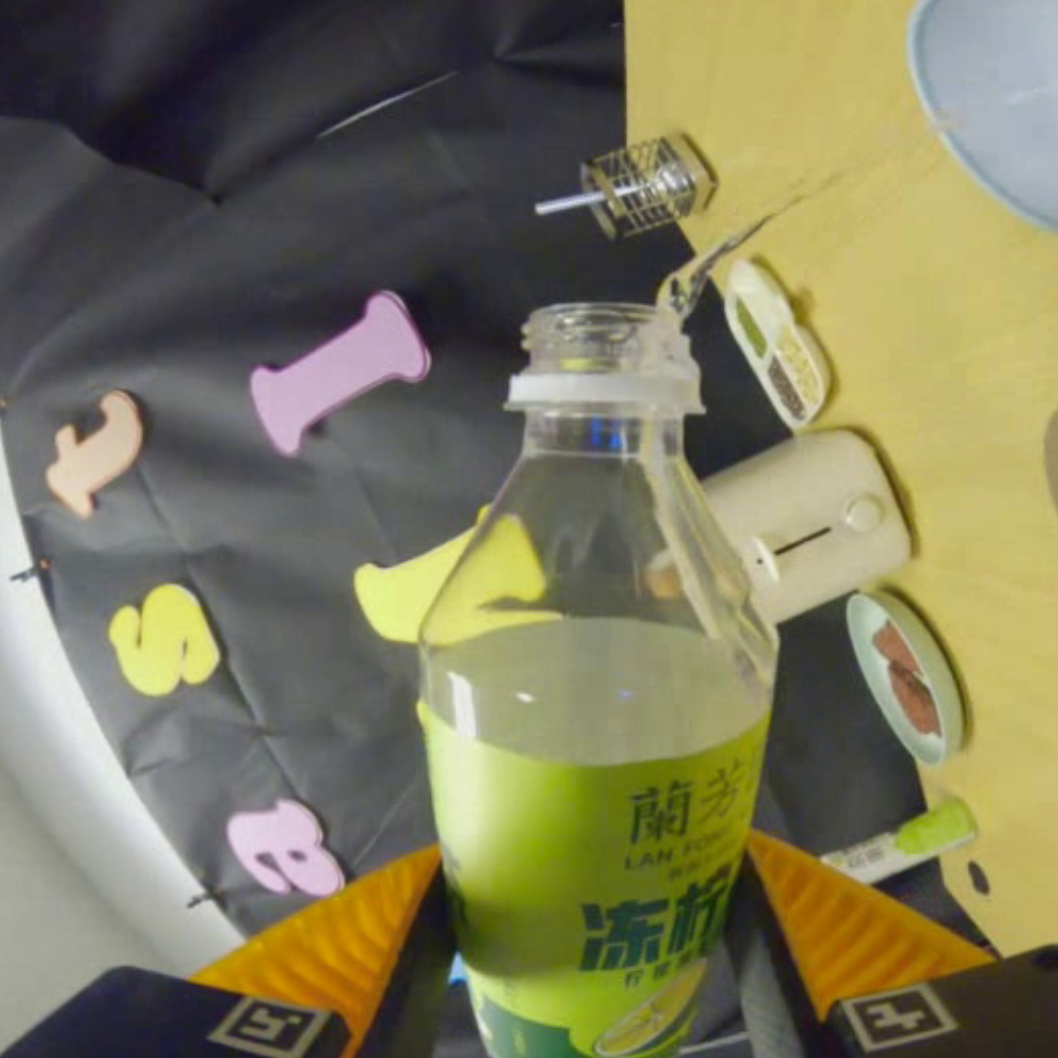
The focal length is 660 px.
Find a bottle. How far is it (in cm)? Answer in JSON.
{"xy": [599, 641], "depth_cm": 9.2}
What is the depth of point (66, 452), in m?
0.921
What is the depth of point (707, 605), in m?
0.097
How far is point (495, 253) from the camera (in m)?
0.798
